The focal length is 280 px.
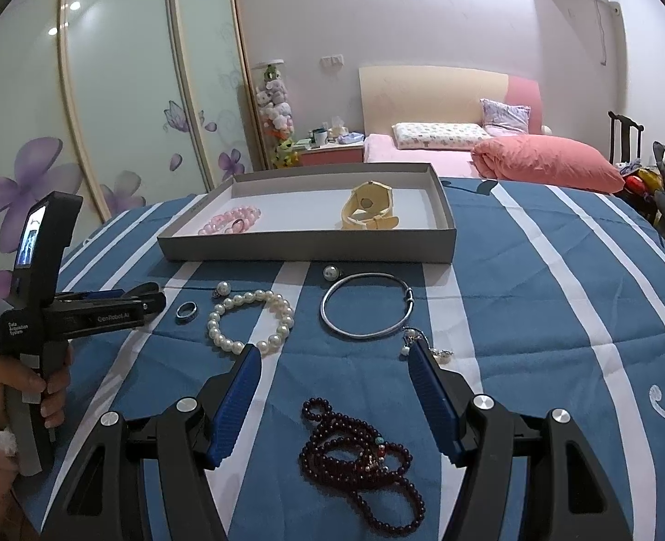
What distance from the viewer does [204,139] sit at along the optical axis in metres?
1.439

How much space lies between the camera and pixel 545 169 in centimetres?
84.8

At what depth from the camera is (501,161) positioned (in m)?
0.952

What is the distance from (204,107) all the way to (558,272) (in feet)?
6.005

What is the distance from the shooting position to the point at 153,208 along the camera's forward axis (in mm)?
521

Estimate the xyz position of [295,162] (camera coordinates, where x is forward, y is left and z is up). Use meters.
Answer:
(2.028, 0.277, 0.814)

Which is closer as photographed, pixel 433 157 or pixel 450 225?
pixel 450 225

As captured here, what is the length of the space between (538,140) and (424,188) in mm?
1066

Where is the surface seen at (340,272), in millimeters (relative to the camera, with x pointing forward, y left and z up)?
(246, -7, -2)

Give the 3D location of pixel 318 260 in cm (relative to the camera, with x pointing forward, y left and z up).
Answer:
(26.5, 1.3, 1.0)

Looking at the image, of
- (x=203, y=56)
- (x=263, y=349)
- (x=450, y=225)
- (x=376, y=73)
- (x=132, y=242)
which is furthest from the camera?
(x=376, y=73)

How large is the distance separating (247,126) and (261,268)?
2116 millimetres

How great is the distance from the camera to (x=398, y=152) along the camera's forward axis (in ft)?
5.206

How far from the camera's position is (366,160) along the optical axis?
1.640 m

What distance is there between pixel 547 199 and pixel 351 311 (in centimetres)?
36.3

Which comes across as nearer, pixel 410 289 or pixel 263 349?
pixel 263 349

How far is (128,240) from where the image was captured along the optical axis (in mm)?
400

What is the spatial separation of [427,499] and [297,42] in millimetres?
2448

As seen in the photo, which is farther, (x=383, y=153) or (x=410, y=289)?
(x=383, y=153)

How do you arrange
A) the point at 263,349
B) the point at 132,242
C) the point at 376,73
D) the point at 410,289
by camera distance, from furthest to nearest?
the point at 376,73
the point at 132,242
the point at 410,289
the point at 263,349

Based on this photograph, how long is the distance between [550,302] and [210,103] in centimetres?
191.2

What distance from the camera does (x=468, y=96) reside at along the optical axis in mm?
1655

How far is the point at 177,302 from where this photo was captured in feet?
0.803
